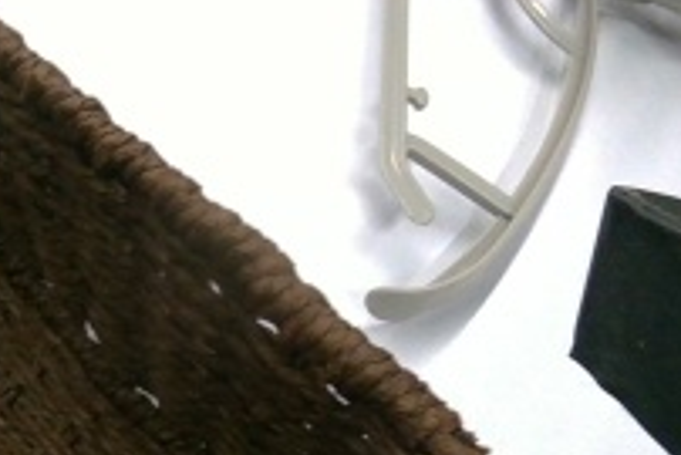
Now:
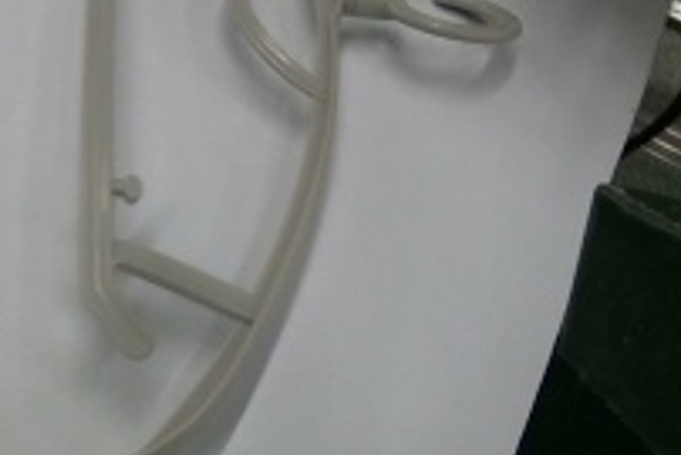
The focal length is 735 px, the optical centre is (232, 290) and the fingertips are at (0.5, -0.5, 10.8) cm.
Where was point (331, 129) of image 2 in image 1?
[588, 81]
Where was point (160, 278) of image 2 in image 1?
[440, 169]
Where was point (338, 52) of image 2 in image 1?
[597, 21]
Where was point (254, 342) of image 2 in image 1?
[513, 232]
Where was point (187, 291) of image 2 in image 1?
[460, 184]
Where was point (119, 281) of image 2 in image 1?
[408, 165]
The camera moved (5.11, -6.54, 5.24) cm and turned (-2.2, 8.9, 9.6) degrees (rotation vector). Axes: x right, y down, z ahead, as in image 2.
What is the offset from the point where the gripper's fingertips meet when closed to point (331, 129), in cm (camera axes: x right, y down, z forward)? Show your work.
In image 1: (588, 81)
Lens distortion: small
Without the rotation = (588, 81) rotated by (2.2, -8.9, -9.6) degrees = (421, 18)
Disparity in y = 18 − 129 = -111 px
Pixels from centre = 18 − 290 = -272 px
Depth = (focal length × move down − pixels from centre × move ahead) ÷ disparity = (735 × (-6.54) − (-272) × 5.24) ÷ (-111) = (-4806.9 − (-1425.28)) ÷ (-111) = -3381.62 ÷ (-111) = 30.5 cm
Right of the camera = (x − centre x) × depth ÷ focal length = (331 − 232) × 30.5 ÷ 735 = 4.1 cm
Down from the camera = (y − centre y) × depth ÷ focal length = (129 − 290) × 30.5 ÷ 735 = -6.7 cm
Offset = (right, down, depth) − fingertips = (4.1, -6.7, 30.5) − (0.5, -0.5, 10.8) = (3.6, -6.2, 19.7) cm
Between the fingers? no
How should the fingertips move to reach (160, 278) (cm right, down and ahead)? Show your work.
In image 1: (440, 169)
Lens distortion: small
Without the rotation = (440, 169) rotated by (2.2, -8.9, -9.6) degrees = (298, 121)
Disparity in y = 121 − 278 = -157 px
Pixels from centre = 121 − 290 = -169 px
Depth = (focal length × move down − pixels from centre × move ahead) ÷ disparity = (735 × (-6.54) − (-169) × 5.24) ÷ (-157) = (-4806.9 − (-885.56)) ÷ (-157) = -3921.34 ÷ (-157) = 25.0 cm
Right of the camera = (x − centre x) × depth ÷ focal length = (160 − 232) × 25.0 ÷ 735 = -2.4 cm
Down from the camera = (y − centre y) × depth ÷ focal length = (278 − 290) × 25.0 ÷ 735 = -0.4 cm
Offset = (right, down, depth) − fingertips = (-2.4, -0.4, 25.0) − (0.5, -0.5, 10.8) = (-2.9, 0.1, 14.2) cm
Between the fingers? no
